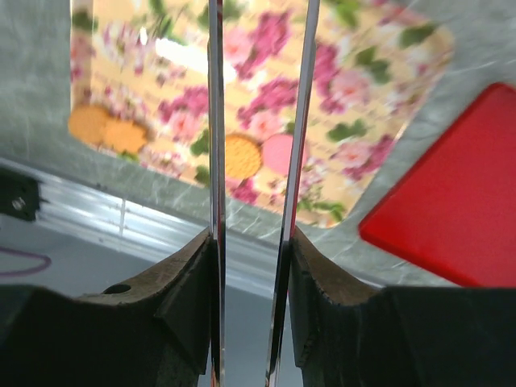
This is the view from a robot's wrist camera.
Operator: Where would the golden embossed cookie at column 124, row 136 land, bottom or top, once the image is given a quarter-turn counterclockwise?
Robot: Bottom.
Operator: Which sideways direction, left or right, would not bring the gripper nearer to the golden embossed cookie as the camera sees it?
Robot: Right.
